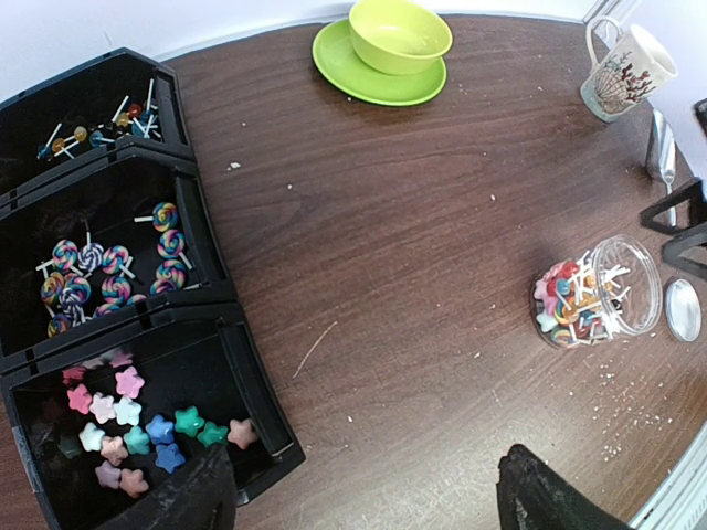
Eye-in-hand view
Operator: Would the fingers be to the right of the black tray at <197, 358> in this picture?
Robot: Yes.
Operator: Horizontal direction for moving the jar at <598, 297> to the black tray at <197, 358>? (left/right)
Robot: Left.
